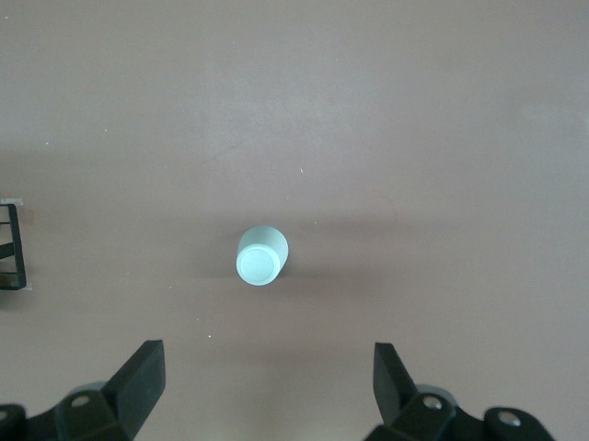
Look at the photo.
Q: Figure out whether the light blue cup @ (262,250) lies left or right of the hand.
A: I'd say left.
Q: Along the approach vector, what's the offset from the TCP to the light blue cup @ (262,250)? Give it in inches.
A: Still 11 inches.
